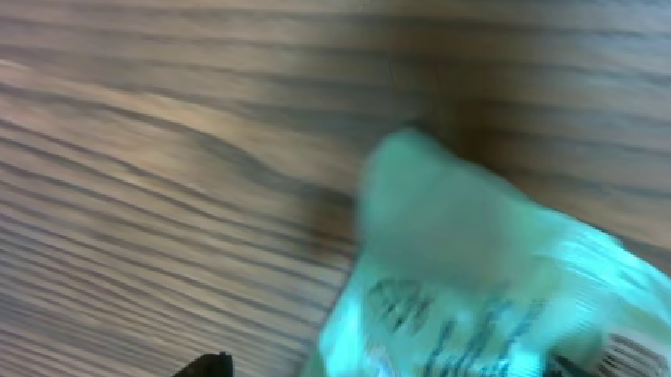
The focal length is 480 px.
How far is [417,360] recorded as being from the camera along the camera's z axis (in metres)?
0.105

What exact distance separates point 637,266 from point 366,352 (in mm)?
63

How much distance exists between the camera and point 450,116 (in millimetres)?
102

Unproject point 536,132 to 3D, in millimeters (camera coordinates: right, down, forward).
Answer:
(43, -12, 97)

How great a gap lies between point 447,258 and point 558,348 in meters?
0.031

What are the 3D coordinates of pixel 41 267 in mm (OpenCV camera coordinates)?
(-88, 24, 151)

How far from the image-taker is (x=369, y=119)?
0.356ft

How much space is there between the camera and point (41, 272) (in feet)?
0.497

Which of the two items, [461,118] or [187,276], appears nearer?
[461,118]

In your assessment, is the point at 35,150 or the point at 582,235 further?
the point at 35,150

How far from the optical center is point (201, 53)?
0.118m

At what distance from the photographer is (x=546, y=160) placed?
9.8cm

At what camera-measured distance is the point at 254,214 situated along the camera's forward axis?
12.4 centimetres

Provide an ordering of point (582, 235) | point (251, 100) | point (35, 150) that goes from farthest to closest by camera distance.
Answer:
point (35, 150) → point (251, 100) → point (582, 235)

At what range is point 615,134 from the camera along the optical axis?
9.3 cm

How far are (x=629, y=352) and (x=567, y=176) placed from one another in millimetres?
41

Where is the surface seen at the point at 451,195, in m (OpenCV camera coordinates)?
(0.026, 0.002, 0.102)

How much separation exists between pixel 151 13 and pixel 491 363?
113mm

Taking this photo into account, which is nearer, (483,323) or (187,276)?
(483,323)

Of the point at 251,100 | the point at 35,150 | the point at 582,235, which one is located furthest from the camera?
the point at 35,150

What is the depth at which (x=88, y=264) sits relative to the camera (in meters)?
0.145

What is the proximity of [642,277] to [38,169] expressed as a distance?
0.157 meters
